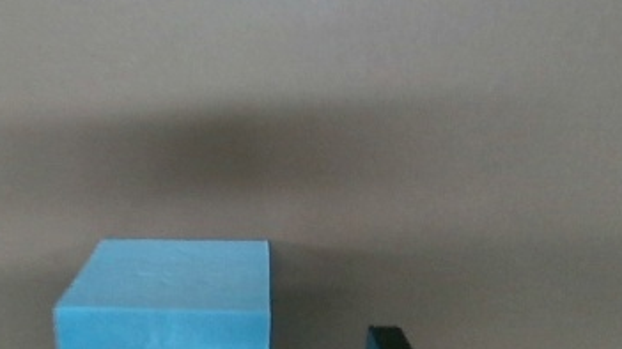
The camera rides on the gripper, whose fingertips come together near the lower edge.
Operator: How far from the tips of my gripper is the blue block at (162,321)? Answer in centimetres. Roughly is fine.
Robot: 1
